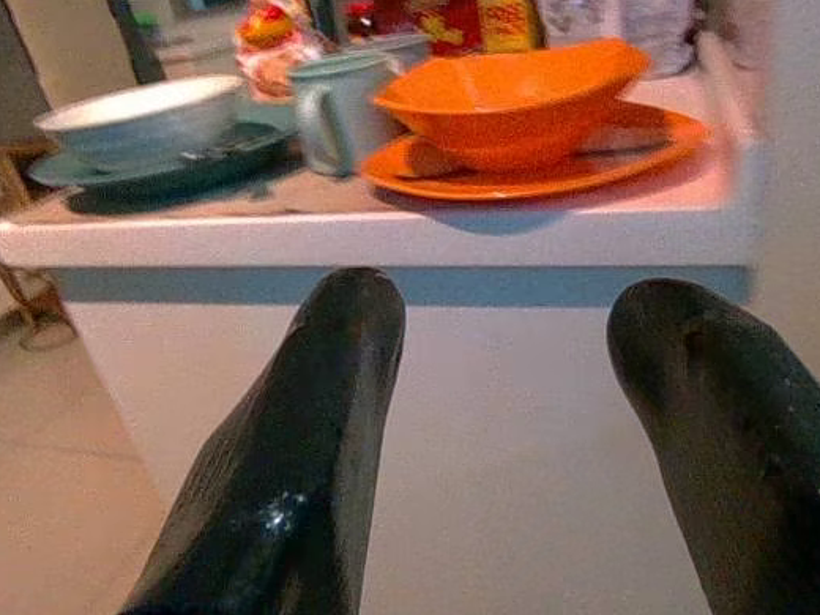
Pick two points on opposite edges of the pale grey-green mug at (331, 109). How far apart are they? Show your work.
True size ≈ 6.4 cm
Opposite edges: (294, 106), (383, 115)
Size in the image = √((383 − 294)² + (115 − 106)²) = 89 px
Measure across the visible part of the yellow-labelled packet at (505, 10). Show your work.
True size ≈ 5.3 cm
Opposite edges: (478, 15), (530, 7)
Size in the image = √((530 − 478)² + (15 − 7)²) = 53 px
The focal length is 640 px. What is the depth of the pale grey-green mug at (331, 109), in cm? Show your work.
Distance = focal length × true size ÷ size in the image = 640 × 6.4 ÷ 89 = 46.0 cm
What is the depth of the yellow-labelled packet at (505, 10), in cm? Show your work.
Distance = focal length × true size ÷ size in the image = 640 × 5.3 ÷ 53 = 64.0 cm
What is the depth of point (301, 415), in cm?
6.3
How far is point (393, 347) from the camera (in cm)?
9.6
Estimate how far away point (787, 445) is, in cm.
6.1
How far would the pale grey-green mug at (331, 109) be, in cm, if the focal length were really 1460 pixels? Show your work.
Distance = focal length × true size ÷ size in the image = 1460 × 6.4 ÷ 89 = 105.0 cm
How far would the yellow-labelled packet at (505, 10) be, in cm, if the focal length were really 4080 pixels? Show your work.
Distance = focal length × true size ÷ size in the image = 4080 × 5.3 ÷ 53 = 408.0 cm
